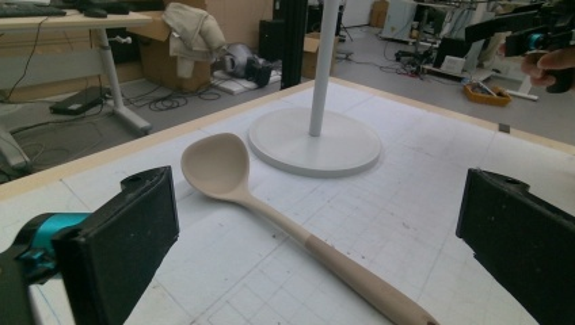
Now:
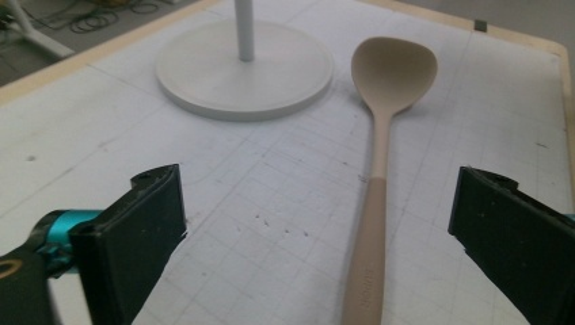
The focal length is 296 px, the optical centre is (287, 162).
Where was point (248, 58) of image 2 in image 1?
[316, 134]
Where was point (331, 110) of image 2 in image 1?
[380, 176]
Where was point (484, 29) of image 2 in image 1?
[508, 131]
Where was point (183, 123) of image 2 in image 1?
[268, 173]
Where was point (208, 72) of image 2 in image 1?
[286, 141]
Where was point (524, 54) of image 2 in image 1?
[543, 152]
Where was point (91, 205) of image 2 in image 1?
[206, 217]
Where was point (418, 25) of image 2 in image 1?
[449, 123]
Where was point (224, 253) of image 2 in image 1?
[302, 261]
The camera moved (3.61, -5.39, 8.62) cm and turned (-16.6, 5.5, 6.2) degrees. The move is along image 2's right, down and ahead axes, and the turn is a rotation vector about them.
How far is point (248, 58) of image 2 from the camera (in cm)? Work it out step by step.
In image 1: (316, 134)
Lens distortion: small
Without the rotation = (316, 134) rotated by (16.6, -5.5, -6.2) degrees = (280, 41)
Shift in x = 280 - 248 = 32 px
Pixels from centre = 280 - 287 = -7 px
Depth = (focal length * move right - pixels from centre * move ahead) / shift = (296 * 3.61 - (-7) * 8.62) / 32 = (1068.56 - (-60.34)) / 32 = 1128.9 / 32 = 35.3 cm
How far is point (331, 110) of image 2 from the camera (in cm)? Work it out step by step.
In image 1: (380, 176)
Lens distortion: small
Without the rotation = (380, 176) rotated by (16.6, -5.5, -6.2) degrees = (348, 81)
Shift in y = 81 - 110 = -29 px
Pixels from centre = 81 - 162 = -81 px
Depth = (focal length * move down - pixels from centre * move ahead) / shift = (296 * (-5.39) - (-81) * 8.62) / (-29) = (-1595.44 - (-698.22)) / (-29) = -897.22 / (-29) = 30.9 cm
